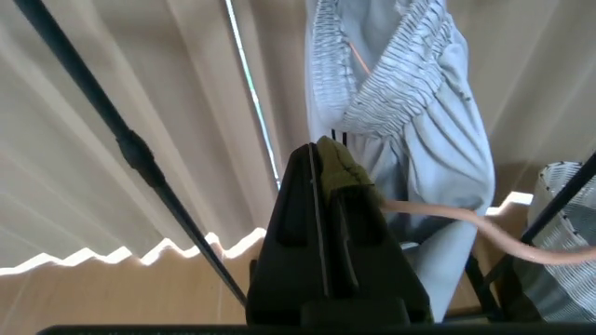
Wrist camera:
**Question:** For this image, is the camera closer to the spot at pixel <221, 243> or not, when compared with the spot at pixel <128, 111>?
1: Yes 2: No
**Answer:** 2

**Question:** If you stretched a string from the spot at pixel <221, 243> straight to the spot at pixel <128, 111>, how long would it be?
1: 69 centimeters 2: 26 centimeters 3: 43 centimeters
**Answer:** 1

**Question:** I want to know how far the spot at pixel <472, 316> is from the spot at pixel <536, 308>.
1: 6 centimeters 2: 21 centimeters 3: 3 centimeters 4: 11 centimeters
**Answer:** 2

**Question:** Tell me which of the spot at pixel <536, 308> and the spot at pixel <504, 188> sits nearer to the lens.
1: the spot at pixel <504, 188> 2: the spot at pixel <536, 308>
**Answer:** 2

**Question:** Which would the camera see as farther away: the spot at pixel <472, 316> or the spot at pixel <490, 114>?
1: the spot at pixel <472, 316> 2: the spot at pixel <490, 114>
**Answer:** 1

